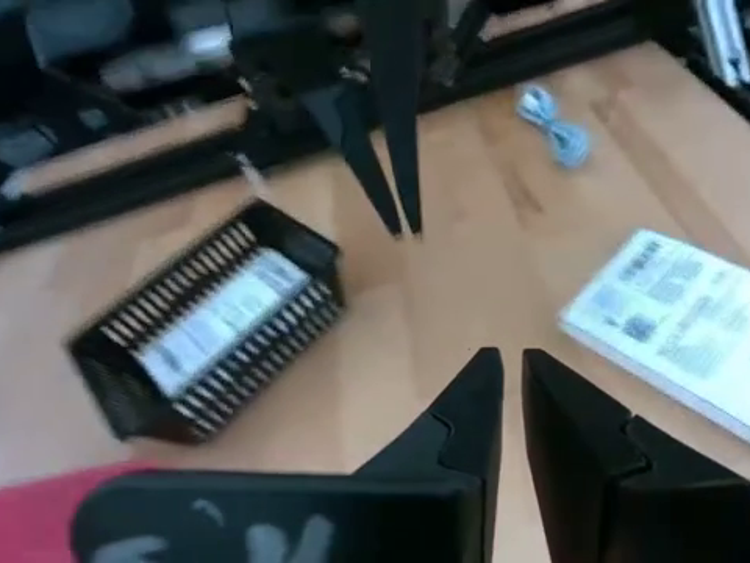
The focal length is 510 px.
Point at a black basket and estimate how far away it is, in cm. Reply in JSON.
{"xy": [192, 305], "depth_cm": 36.0}
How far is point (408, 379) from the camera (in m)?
0.304
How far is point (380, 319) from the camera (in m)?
0.339
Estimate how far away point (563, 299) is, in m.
0.314
